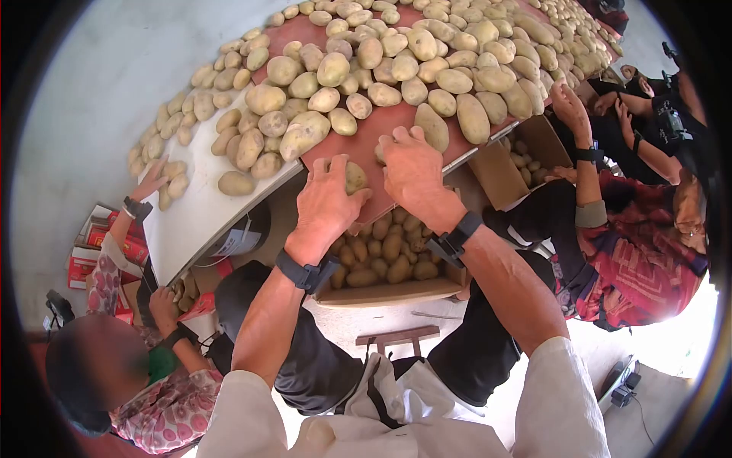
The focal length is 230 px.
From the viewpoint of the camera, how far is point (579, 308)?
0.433m

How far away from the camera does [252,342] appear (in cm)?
27.1

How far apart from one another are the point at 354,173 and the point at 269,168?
0.183 metres

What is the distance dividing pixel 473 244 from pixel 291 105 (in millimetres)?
417

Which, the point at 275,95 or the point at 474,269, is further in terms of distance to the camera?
the point at 275,95

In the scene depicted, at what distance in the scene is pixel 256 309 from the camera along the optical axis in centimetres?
28.7

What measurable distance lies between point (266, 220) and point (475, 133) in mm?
752

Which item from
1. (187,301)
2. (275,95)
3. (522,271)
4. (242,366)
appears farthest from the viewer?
(187,301)

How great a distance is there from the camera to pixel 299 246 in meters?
0.296

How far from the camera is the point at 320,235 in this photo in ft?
0.985

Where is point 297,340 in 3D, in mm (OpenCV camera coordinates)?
(-122, 193, 372)

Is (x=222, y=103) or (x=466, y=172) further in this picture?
(x=466, y=172)

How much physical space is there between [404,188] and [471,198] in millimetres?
611

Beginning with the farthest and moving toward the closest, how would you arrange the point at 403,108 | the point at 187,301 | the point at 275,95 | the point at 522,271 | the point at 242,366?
the point at 187,301
the point at 403,108
the point at 275,95
the point at 242,366
the point at 522,271

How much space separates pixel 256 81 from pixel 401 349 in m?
1.001

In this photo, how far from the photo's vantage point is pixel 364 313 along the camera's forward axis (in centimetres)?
81.7

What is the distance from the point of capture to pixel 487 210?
77.4 centimetres

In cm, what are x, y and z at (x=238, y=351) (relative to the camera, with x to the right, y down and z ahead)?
(-18.8, 17.5, 27.3)

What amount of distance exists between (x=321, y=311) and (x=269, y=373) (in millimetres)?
553

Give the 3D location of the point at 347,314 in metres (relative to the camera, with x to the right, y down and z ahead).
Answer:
(-0.072, 0.303, 0.823)

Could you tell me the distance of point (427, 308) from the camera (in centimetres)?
78.8

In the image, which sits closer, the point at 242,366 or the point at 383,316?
the point at 242,366

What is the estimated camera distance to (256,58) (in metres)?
0.459
